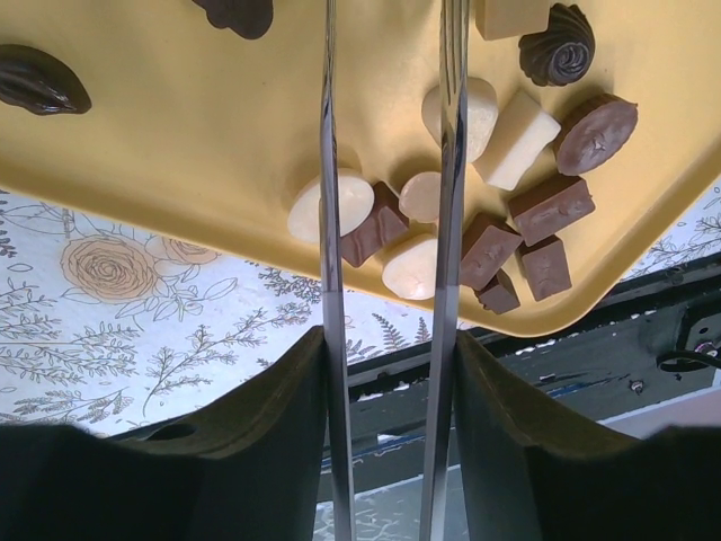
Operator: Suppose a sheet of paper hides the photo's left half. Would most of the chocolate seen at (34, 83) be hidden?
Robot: Yes
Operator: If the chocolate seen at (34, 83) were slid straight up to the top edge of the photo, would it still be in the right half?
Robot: No
